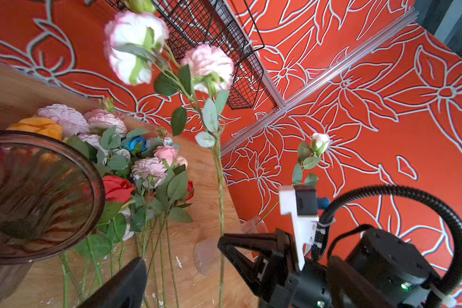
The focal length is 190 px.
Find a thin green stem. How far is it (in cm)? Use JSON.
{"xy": [167, 242], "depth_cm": 46.1}
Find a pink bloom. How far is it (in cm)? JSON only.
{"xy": [165, 152], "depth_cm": 46.2}
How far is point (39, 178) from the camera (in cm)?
16.8
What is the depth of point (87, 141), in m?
0.339
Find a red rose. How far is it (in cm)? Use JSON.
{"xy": [119, 188], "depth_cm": 32.9}
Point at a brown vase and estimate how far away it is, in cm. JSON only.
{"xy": [34, 187], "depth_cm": 16.8}
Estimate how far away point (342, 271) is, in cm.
8.2
